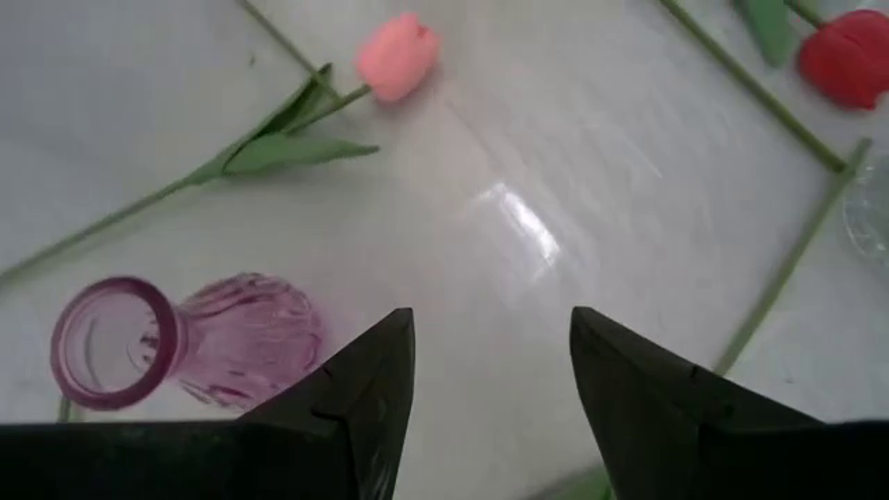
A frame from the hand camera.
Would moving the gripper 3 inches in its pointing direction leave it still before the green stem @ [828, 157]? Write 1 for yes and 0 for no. 1
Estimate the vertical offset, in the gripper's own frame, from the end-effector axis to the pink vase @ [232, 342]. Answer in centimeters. The up/down move of the end effector in its own frame that lines it up with the pink vase @ [232, 342] is 3.1 centimeters down.
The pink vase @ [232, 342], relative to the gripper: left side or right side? left
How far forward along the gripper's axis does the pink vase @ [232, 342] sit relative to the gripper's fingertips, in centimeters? 4.3 centimeters or so.
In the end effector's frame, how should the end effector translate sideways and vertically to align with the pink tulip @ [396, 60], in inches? In gripper coordinates, pointing the fingers straight at the pink tulip @ [396, 60] calls for a shift of 1.5 inches to the left and 2.7 inches up.
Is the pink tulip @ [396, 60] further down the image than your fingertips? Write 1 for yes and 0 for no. 0.
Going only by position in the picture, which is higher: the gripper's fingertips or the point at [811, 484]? In the picture, the gripper's fingertips appear higher than the point at [811, 484].
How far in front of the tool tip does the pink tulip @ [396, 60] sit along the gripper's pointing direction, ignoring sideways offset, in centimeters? Approx. 15.3 centimeters.
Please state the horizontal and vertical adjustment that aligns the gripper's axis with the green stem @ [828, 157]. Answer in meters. Shift 0.172 meters to the right and 0.023 meters up.
